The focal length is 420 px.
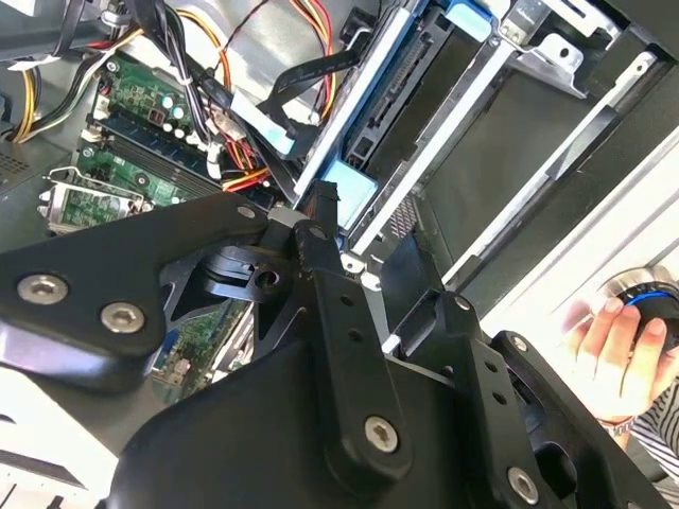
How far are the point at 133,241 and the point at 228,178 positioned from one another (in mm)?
194

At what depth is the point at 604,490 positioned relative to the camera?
0.077 m

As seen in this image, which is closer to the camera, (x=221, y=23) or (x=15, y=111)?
(x=221, y=23)

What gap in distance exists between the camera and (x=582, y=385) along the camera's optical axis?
1.313 ft

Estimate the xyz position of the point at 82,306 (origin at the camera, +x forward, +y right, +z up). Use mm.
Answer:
(63, -39, -8)

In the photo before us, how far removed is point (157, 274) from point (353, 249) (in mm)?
134

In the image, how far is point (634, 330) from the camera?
35.4 centimetres

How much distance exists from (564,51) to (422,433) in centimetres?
15.0

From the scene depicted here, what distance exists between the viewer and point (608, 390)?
377mm

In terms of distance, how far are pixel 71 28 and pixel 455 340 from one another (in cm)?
24.7

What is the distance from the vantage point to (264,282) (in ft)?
0.355

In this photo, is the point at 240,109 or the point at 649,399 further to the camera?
the point at 649,399

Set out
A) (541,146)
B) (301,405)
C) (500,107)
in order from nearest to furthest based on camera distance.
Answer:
(301,405)
(541,146)
(500,107)

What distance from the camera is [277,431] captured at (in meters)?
0.063

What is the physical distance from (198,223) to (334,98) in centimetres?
16.9

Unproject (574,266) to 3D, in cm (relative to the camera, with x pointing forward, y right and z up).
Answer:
(38.9, 22.1, -1.3)

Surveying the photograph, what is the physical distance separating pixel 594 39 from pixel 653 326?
29.6 cm

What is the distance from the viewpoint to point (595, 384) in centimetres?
38.5

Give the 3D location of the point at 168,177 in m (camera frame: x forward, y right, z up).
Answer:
(0.327, -0.132, 0.058)

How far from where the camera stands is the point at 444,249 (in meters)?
0.261

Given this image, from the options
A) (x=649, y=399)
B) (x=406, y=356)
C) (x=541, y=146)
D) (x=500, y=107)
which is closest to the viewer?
(x=406, y=356)

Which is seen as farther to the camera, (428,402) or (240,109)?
(240,109)

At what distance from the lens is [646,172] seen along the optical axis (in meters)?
0.341
